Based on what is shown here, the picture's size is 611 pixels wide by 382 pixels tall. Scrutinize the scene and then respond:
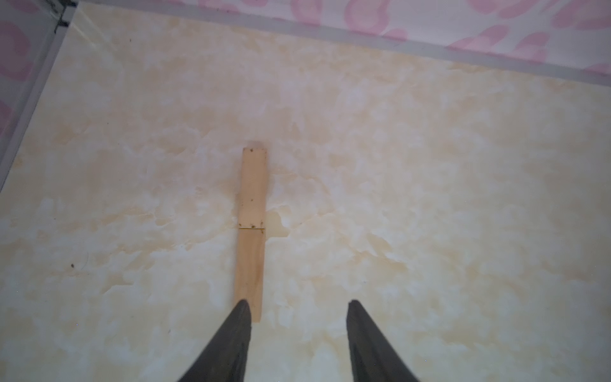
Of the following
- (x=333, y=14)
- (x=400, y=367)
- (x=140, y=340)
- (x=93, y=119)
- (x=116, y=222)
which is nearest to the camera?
(x=400, y=367)

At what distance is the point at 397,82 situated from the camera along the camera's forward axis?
0.863ft

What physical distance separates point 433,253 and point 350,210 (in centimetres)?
9.5

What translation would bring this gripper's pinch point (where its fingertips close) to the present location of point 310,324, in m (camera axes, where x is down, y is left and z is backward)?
(0.068, -0.011, -0.105)

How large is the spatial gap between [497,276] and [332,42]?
309mm

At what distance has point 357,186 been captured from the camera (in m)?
0.232

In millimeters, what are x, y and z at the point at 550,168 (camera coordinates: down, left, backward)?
(-23, -294, -249)

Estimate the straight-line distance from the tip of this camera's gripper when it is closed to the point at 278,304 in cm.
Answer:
12.1

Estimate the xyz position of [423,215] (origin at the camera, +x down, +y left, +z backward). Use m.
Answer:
(0.026, -0.133, -0.229)

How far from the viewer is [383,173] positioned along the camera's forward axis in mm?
237

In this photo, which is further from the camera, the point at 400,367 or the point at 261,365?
the point at 261,365

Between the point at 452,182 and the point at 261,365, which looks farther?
the point at 452,182

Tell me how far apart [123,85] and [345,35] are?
27.9 centimetres

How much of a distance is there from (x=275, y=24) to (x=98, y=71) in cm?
21.5

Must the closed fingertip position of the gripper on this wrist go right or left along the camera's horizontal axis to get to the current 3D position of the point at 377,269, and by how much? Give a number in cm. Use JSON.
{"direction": "right", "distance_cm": 7.8}

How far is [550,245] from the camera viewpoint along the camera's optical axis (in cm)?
23.0

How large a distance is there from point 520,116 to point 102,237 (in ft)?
1.585

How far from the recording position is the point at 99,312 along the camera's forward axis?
7.58 inches

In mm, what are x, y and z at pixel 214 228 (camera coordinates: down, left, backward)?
(36, 84, -214)

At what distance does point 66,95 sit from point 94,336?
0.776 feet

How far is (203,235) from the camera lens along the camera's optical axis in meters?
0.212

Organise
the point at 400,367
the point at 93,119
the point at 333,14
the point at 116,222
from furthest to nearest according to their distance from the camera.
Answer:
the point at 333,14 → the point at 93,119 → the point at 116,222 → the point at 400,367

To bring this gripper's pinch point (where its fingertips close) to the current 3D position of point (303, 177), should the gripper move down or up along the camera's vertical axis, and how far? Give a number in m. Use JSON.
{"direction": "up", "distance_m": 0.063}

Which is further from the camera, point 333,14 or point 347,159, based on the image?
point 333,14

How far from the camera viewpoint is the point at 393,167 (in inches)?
9.40

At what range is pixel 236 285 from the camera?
19.3 centimetres

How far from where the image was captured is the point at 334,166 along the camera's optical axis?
23.5 cm
